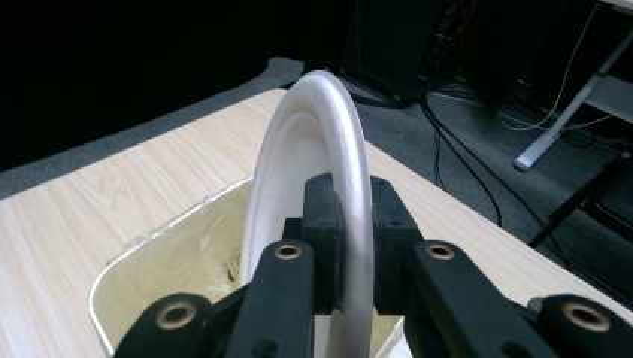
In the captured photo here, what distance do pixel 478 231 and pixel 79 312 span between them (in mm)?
472

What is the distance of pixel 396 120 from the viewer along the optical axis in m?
1.698

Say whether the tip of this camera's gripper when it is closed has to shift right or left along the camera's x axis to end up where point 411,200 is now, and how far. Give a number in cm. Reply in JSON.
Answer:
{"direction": "right", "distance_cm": 12.8}

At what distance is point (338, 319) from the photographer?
81mm

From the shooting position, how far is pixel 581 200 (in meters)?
0.915

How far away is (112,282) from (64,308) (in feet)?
0.568

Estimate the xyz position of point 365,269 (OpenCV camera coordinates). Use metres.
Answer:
(0.012, 0.022, 0.079)

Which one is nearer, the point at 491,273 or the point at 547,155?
the point at 491,273

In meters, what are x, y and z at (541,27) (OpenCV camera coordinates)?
(0.947, -0.636, 1.354)

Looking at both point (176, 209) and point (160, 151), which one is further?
point (160, 151)

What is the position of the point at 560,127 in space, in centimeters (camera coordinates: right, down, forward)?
(123.5, -25.8, 162.5)

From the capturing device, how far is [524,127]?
1785 millimetres

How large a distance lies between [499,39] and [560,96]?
0.516 meters

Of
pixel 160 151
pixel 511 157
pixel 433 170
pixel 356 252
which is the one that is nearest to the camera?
pixel 356 252

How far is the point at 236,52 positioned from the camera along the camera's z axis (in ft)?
4.529

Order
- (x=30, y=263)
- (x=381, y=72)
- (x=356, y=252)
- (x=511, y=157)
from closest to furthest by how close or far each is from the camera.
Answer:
(x=356, y=252) → (x=30, y=263) → (x=511, y=157) → (x=381, y=72)

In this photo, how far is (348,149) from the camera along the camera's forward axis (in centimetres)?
9.0

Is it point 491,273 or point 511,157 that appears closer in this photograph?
point 491,273

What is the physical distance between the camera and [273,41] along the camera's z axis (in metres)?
1.632

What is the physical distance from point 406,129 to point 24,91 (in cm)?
147.2

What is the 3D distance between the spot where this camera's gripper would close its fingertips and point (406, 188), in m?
0.391

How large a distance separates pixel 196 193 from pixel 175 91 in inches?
38.60

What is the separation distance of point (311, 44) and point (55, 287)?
4.974 ft

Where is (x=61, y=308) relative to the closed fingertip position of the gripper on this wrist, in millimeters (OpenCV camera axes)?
(-258, 120, 203)

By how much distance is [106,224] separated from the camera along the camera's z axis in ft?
1.264

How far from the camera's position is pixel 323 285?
7.8 cm

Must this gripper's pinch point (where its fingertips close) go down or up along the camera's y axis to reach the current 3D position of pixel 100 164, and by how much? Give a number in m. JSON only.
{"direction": "up", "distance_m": 0.026}
